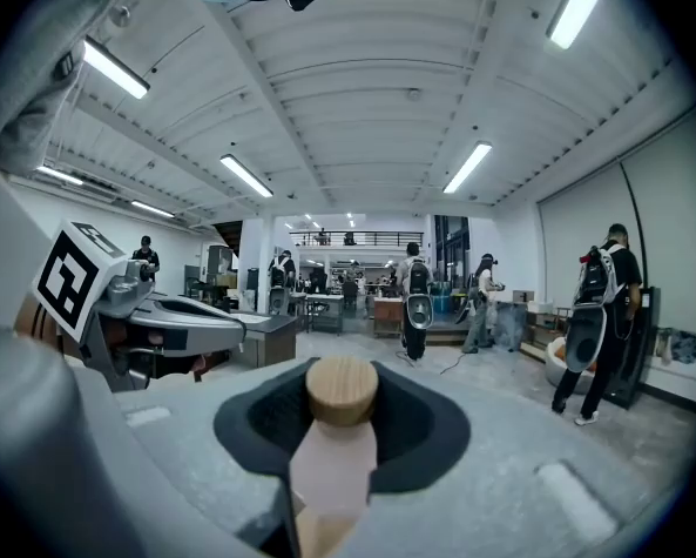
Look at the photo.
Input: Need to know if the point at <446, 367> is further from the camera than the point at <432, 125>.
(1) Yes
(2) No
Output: (1) Yes
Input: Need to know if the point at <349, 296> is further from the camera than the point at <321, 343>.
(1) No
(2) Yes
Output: (2) Yes
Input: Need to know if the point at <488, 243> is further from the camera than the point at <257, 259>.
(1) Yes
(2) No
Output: (2) No
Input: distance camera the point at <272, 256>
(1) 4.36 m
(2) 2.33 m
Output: (1) 4.36 m
